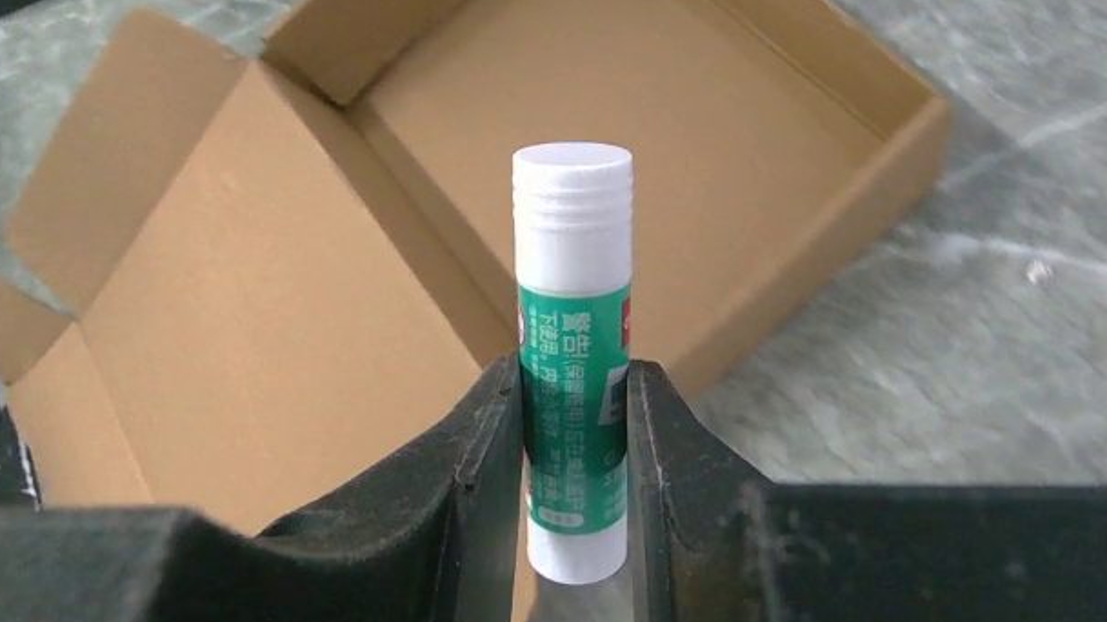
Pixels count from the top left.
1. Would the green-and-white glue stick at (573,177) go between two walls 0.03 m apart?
yes
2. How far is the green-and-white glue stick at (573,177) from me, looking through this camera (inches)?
4.8 in
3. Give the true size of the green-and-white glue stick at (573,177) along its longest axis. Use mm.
81 mm
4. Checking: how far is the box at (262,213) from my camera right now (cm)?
36.2 cm
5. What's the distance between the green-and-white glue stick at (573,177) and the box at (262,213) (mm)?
286 mm
